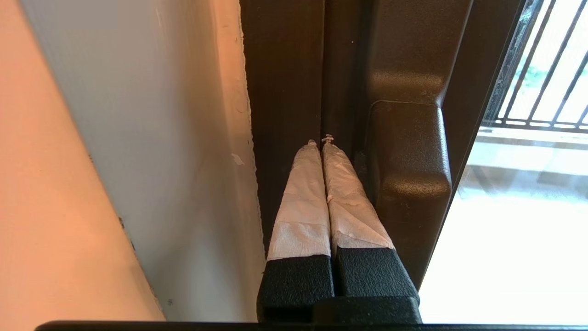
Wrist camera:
Pixel (x=464, y=301) — depth?
approx. 1.15m

Find the depth of pixel (x=445, y=278).
approx. 1.21m

please estimate depth for pixel (x=437, y=282)
approx. 1.20m

Along the viewing direction, how far away is pixel (x=522, y=293)?
approx. 1.17m

